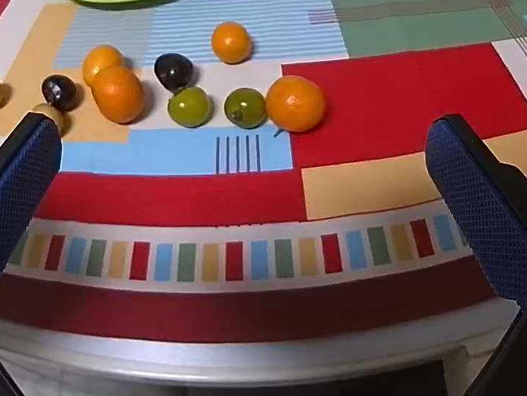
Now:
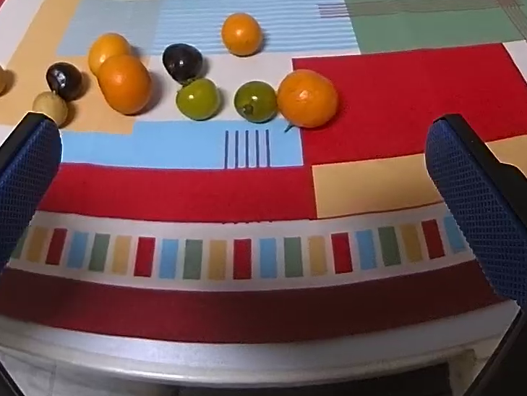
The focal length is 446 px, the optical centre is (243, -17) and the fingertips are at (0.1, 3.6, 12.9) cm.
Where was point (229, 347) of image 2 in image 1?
[225, 346]
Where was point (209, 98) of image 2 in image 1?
[200, 106]
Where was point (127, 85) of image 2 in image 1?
[120, 94]
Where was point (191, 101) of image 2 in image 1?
[182, 109]
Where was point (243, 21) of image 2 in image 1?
[233, 29]
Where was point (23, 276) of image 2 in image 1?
[22, 282]
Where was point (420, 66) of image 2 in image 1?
[409, 68]
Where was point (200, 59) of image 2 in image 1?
[191, 68]
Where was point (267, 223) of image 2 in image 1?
[259, 225]
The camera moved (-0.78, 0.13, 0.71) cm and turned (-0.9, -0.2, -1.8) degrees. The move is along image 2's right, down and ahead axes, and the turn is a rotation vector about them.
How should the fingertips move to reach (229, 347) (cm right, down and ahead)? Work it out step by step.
Same point in image 1: (225, 346)
Lens distortion: too large to triangulate
Estimated depth ≈ 16.1 cm
Right of the camera ≈ -0.6 cm
Down from the camera ≈ 17.4 cm
Offset = (right, down, depth) - fingertips = (-0.6, 17.4, 16.1) - (0.1, 3.6, 12.9) = (-0.7, 13.8, 3.2) cm
Between the fingers? no
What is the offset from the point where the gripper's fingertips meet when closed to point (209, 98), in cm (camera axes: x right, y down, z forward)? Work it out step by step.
Same point in image 1: (200, 106)
Lens distortion: small
With the camera's turn undone = (200, 106) rotated by (0.9, 0.2, 1.8) degrees = (198, 97)
Shift in x = 198 - 209 = -11 px
Pixels from centre = 198 - 243 = -45 px
Depth = (focal length × move right - pixels from centre × move ahead) / shift = (446 × (-0.78) - (-45) × 0.71) / (-11) = (-347.88 - (-31.95)) / (-11) = -315.93 / (-11) = 28.7 cm
Right of the camera ≈ -2.2 cm
Down from the camera ≈ 7.6 cm
Offset = (right, down, depth) - fingertips = (-2.2, 7.6, 28.7) - (0.1, 3.6, 12.9) = (-2.3, 4.0, 15.8) cm
Between the fingers? no
